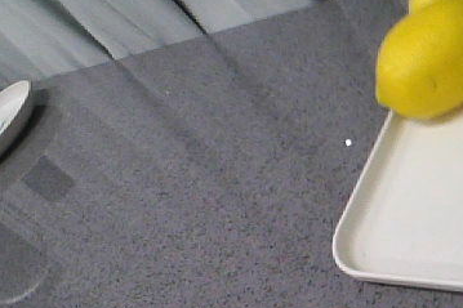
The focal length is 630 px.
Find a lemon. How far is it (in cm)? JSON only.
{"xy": [441, 49], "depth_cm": 38.6}
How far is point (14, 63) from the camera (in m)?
1.096
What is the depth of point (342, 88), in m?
0.528
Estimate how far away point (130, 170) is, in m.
0.654
